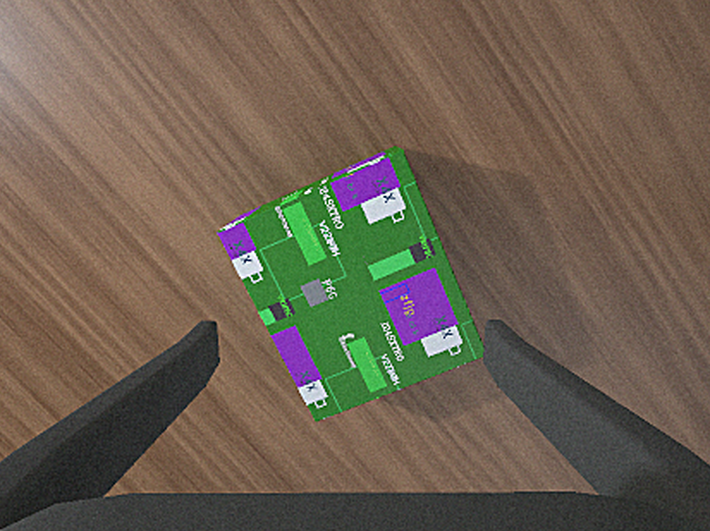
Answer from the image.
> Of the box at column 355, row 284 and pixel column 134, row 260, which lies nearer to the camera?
The box at column 355, row 284
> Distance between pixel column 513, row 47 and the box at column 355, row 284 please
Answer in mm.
181 mm
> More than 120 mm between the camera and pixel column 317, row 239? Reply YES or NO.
YES
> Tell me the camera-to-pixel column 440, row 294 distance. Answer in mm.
283 mm
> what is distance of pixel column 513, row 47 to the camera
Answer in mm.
298 mm
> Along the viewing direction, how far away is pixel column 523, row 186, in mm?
323 mm
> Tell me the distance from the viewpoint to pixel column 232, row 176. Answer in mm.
321 mm
